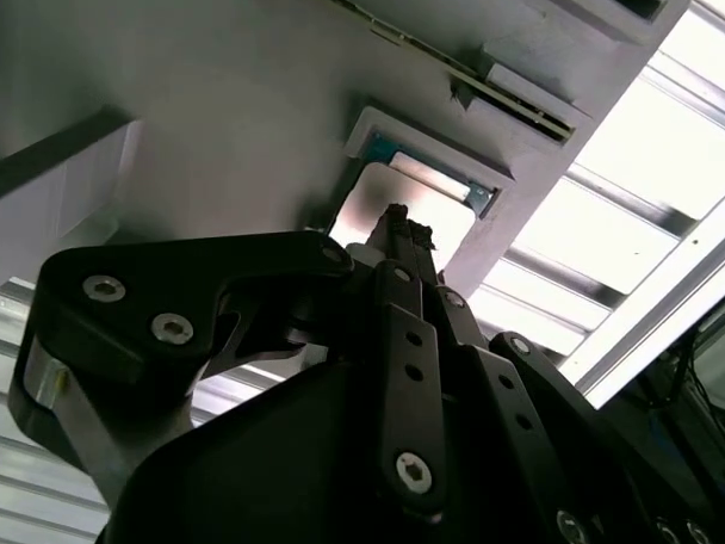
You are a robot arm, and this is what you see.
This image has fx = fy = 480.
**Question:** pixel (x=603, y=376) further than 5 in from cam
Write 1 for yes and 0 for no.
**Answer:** 1

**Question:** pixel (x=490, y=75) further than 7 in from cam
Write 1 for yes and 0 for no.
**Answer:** 0

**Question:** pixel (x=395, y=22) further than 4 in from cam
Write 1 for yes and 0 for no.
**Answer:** 1

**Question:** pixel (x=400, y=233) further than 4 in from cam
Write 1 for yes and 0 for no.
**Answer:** 1

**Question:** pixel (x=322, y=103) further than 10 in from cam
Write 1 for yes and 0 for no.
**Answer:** 0

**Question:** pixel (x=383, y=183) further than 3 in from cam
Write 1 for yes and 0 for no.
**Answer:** 1

